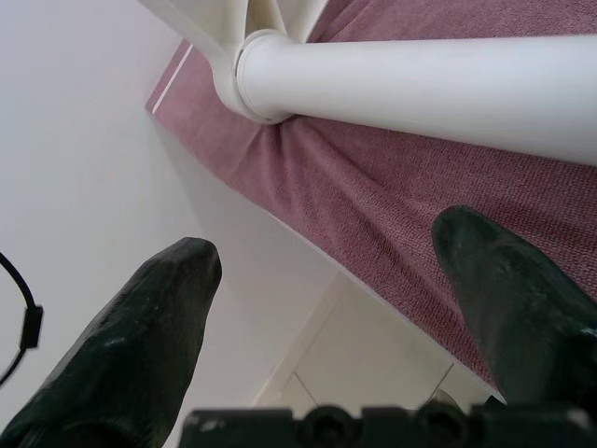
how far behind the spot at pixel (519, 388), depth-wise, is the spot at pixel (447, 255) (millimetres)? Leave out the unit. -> 29
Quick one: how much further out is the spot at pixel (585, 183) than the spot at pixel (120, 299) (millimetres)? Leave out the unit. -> 36
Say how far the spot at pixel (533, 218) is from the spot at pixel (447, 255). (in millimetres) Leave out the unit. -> 31
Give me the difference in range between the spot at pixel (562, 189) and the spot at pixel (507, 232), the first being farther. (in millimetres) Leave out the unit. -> 21
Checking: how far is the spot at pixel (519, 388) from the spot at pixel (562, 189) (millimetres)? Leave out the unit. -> 63
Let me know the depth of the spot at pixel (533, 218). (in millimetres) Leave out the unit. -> 106
